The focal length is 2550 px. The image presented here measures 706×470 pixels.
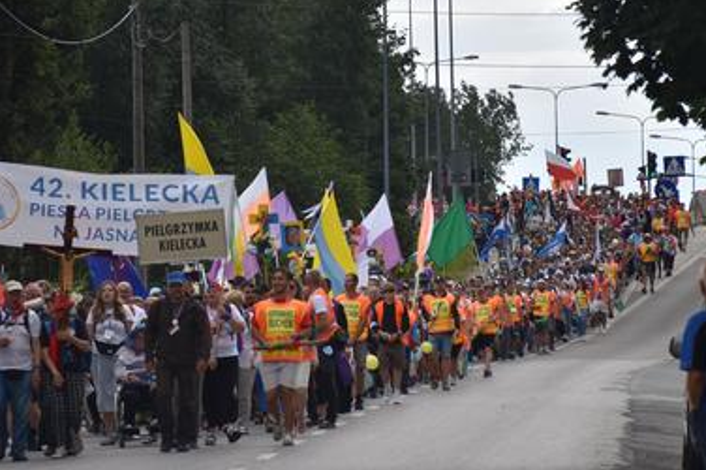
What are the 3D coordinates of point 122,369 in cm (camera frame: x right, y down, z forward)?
(-261, 152, 2884)

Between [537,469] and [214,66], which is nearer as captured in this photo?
[537,469]

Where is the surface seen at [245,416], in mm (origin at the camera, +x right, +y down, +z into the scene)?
(-1336, 2241, 31528)

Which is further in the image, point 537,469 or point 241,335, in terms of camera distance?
point 241,335

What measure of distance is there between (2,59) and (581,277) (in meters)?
19.2

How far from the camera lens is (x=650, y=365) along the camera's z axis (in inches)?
2128

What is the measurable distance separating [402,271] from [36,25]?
11.6m

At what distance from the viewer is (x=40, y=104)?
214 ft

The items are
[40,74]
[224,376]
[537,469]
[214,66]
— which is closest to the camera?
[537,469]

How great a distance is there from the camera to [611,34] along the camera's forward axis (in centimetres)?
2147

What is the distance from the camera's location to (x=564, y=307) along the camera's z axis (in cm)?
6943

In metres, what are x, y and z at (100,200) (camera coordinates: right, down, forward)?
(-3.30, -0.45, 33.26)

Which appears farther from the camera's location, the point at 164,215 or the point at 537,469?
the point at 164,215

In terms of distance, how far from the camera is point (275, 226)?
1655 inches

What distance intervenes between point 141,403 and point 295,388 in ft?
6.89

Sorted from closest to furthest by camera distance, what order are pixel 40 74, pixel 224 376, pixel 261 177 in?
pixel 224 376 → pixel 261 177 → pixel 40 74

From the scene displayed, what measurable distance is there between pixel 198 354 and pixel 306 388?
2445 mm

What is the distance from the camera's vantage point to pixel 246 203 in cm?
4115

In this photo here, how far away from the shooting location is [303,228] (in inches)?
1663

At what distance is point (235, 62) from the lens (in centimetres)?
7823

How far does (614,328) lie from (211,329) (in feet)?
160

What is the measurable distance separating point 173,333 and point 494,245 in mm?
53580

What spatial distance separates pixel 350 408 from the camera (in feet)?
114
